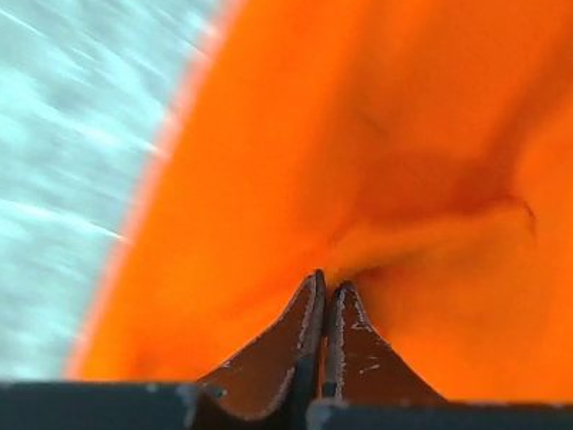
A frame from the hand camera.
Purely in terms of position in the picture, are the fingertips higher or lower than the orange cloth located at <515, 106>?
lower
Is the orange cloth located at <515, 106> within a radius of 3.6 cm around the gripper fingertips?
no
